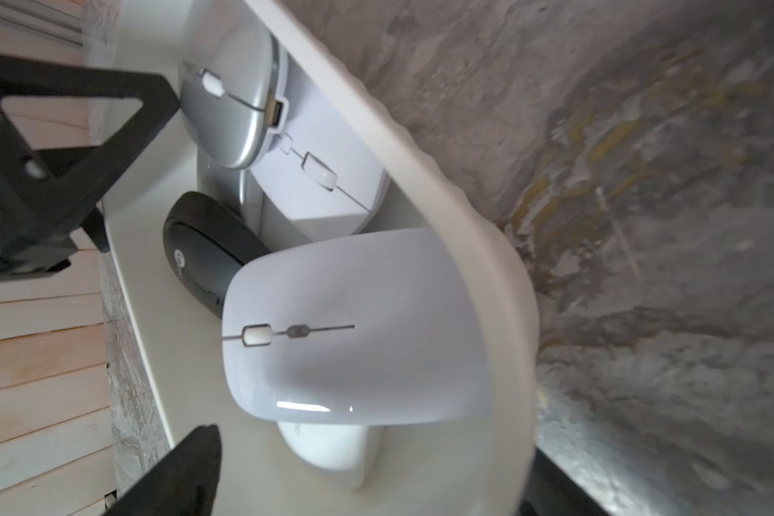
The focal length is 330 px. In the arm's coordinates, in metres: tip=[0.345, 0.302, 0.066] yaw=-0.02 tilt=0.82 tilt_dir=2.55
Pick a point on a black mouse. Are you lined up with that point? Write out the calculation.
Black mouse: at (211, 244)
Where the gripper would land if it went straight down: (389, 422)
Offset right in the picture ≈ -0.105 m
Offset up in the picture ≈ 0.051 m
Picture right, in the arm's axes = (cos(yaw), sin(yaw)) = (cos(-0.02), sin(-0.02)) = (1.000, -0.020)
Picture up, in the arm's axes = (-sin(yaw), cos(yaw)) = (0.020, 1.000)
Move = offset right × picture right + offset up × picture up = -0.105 × (1.000, -0.020) + 0.051 × (0.020, 1.000) = (-0.104, 0.053) m
Target = tip + move = (0.345, 0.302) + (-0.104, 0.053) = (0.241, 0.355) m
Distance to move = √((-0.104)² + 0.053²) = 0.117 m
Lined up (within 0.02 m)? 0.117 ≥ 0.02, so no
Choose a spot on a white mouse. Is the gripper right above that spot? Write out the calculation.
White mouse: at (319, 174)
Where the gripper would land if it went straight down: (389, 422)
Offset right in the picture ≈ -0.050 m
Offset up in the picture ≈ 0.080 m
Picture right, in the arm's axes = (cos(yaw), sin(yaw)) = (cos(-0.02), sin(-0.02)) = (1.000, -0.020)
Picture up, in the arm's axes = (-sin(yaw), cos(yaw)) = (0.020, 1.000)
Move = offset right × picture right + offset up × picture up = -0.050 × (1.000, -0.020) + 0.080 × (0.020, 1.000) = (-0.048, 0.081) m
Target = tip + move = (0.345, 0.302) + (-0.048, 0.081) = (0.297, 0.383) m
Distance to move = √((-0.048)² + 0.081²) = 0.094 m
Lined up (within 0.02 m)? 0.094 ≥ 0.02, so no
